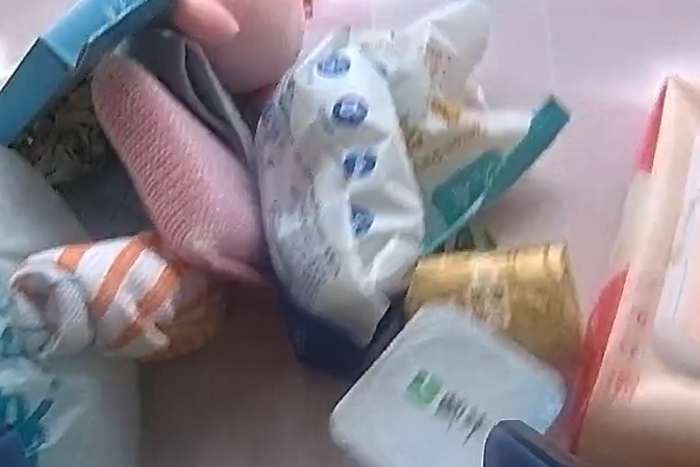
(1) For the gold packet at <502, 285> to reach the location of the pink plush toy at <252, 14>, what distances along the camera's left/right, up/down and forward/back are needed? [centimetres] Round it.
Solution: left 10 centimetres / up 12 centimetres / forward 5 centimetres
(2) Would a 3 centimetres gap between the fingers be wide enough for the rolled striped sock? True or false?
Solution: false
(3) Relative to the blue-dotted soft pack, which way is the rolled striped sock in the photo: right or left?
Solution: left
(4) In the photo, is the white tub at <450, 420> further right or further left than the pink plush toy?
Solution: right
